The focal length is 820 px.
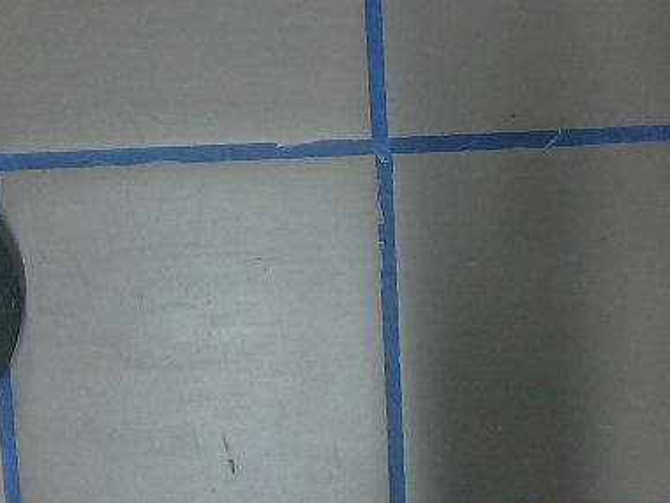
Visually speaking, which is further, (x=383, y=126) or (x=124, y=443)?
(x=124, y=443)

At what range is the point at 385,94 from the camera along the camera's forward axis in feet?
1.600

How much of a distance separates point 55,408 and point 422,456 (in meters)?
0.231

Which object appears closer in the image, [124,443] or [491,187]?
[491,187]

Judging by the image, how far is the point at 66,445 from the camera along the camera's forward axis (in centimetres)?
52.6

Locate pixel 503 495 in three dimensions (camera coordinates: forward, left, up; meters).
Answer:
(0.511, -0.106, -0.153)

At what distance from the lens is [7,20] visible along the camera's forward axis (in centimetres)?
49.8

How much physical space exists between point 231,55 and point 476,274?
0.198 metres

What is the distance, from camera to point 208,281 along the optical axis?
50.8 cm

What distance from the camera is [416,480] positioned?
0.513 m

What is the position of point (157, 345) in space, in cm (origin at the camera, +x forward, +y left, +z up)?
(51.5, 10.9, -5.8)

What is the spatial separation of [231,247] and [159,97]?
3.91 inches

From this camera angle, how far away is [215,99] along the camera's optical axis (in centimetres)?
49.5

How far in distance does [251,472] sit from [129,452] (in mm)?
77

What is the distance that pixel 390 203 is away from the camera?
19.49 inches

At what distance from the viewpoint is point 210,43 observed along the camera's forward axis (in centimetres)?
49.1

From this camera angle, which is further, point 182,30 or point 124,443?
point 124,443

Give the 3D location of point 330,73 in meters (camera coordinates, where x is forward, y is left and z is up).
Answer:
(0.489, 0.002, 0.106)

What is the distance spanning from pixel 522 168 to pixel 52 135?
11.19 inches

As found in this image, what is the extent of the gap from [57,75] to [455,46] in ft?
0.781

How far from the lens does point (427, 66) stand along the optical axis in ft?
1.588
